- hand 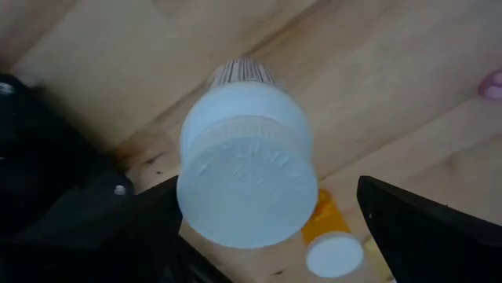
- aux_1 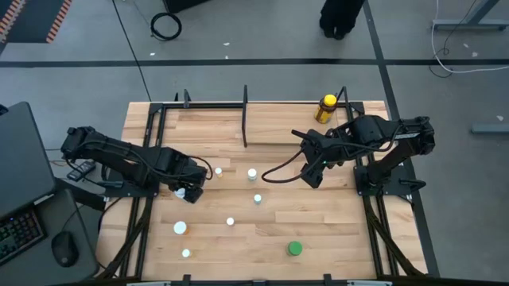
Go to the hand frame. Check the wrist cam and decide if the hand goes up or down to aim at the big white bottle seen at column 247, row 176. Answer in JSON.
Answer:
{"estimate": "up"}
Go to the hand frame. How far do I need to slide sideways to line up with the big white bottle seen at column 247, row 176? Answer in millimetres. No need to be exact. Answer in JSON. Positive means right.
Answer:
{"right_mm": -12}
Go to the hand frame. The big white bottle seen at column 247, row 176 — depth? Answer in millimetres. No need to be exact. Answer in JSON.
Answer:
{"estimate_mm": 84}
